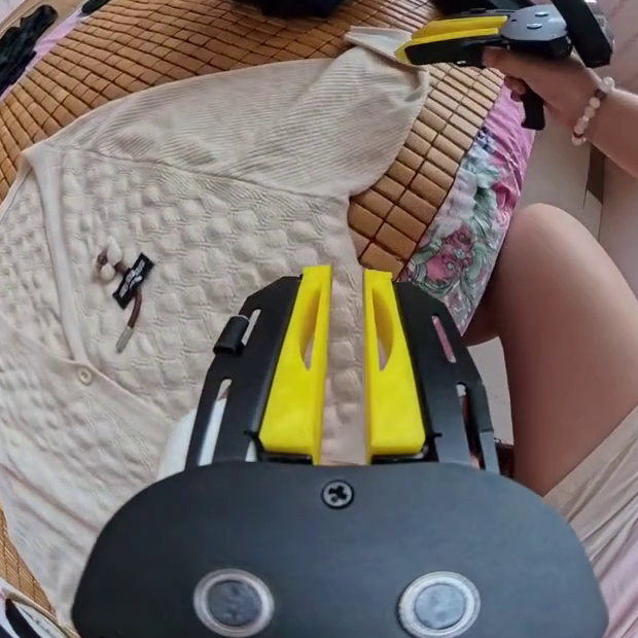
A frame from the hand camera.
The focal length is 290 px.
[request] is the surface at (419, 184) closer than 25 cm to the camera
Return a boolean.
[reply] False
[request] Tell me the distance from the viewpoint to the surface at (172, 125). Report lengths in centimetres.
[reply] 31.9 cm.
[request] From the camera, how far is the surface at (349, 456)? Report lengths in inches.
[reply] 12.0 in.
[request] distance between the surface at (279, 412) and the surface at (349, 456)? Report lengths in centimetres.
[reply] 26.7 cm.
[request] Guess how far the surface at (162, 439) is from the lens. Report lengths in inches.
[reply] 11.3 in.
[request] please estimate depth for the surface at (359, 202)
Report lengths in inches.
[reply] 12.8 in.
